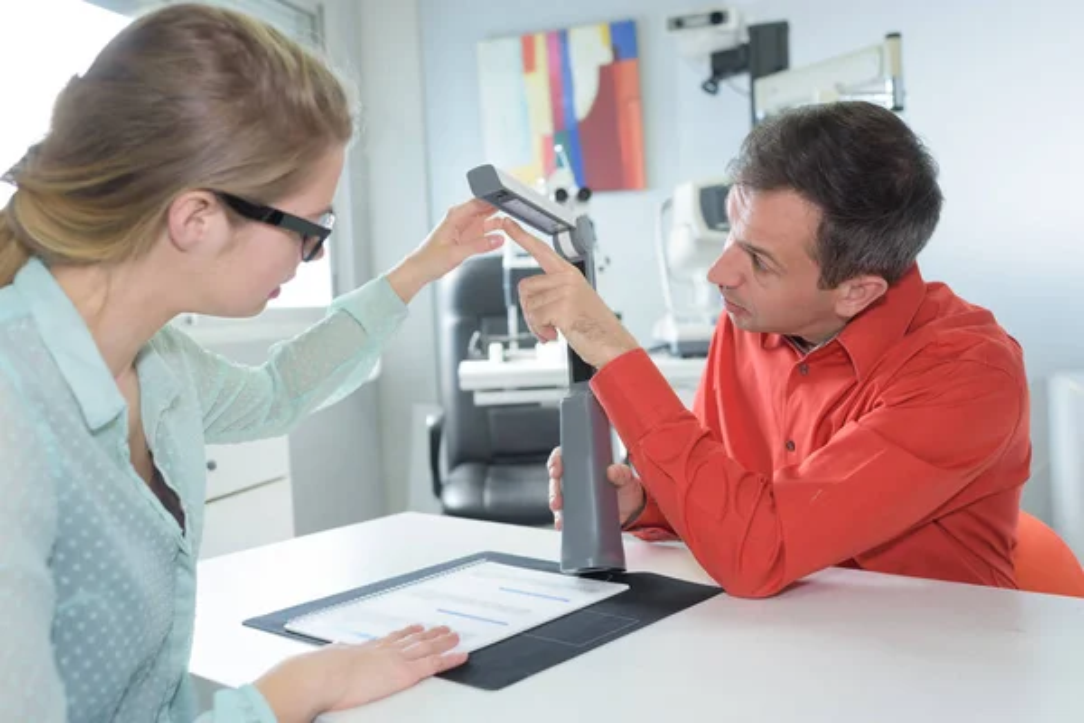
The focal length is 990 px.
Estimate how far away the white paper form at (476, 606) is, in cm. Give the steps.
Opposite edges: (286, 629), (627, 586)
Physical span ≈ 36.3 cm
Span in pixels = √((627 − 286)² + (629 − 586)²) = 344 px
Distance from the camera = focal length × physical span / span in pixels = 990 × 36.3 / 344 = 104.5 cm
